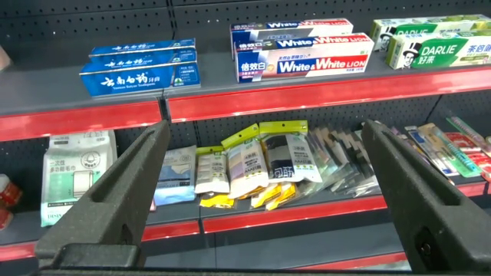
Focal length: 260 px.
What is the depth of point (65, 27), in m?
0.579
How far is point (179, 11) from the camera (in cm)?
59.0
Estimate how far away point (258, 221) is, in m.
0.707
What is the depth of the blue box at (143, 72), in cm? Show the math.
Real size ≈ 17.7 cm
Edge pixels: (82, 78), (197, 68)
Size in the image = √((197 − 82)² + (78 − 68)²) = 115 px
Depth = focal length × real size / size in the image = 260 × 17.7 / 115 = 40.0 cm
